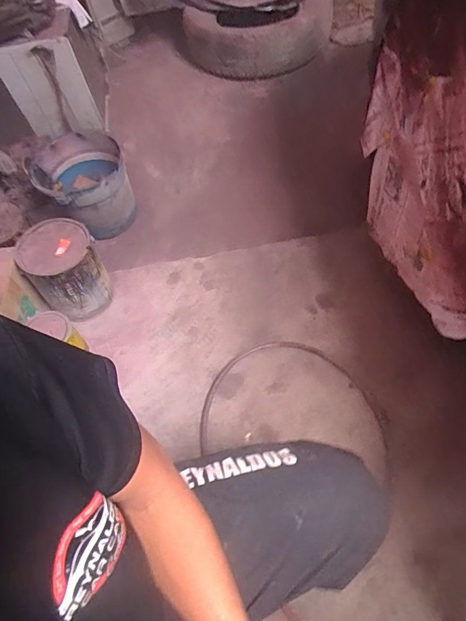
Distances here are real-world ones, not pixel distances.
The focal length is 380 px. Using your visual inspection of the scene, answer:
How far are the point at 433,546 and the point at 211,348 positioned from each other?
1.979 feet

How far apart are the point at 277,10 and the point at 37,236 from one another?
1.220m

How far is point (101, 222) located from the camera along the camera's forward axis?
43.72 inches

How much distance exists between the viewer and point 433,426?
855 mm

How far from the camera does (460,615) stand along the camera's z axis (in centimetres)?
68.3

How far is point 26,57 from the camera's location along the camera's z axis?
100.6 centimetres

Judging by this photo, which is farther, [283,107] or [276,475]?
[283,107]

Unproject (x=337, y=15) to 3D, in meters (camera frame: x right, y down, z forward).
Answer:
(0.402, -1.137, 1.476)

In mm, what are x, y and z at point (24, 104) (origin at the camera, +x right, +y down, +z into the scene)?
(-636, -629, 1170)

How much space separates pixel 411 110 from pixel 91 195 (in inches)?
29.74

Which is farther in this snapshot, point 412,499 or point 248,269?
point 248,269

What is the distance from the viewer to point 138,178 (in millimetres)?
1312

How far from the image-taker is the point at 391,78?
31.62 inches

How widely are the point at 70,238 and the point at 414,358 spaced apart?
2.771 feet

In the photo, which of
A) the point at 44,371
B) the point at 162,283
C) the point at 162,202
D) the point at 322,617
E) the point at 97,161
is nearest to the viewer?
the point at 44,371

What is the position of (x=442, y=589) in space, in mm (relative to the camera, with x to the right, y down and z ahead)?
(385, 514, 706)

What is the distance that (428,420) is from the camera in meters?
0.862

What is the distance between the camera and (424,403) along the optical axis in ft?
2.881

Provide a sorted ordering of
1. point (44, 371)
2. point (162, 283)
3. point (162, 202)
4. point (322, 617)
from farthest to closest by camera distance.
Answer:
point (162, 202) > point (162, 283) > point (322, 617) > point (44, 371)

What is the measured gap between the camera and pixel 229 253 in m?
1.074

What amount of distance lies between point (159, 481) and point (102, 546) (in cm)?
11.2

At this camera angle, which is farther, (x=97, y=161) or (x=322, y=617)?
(x=97, y=161)

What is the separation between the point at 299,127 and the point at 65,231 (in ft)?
3.372
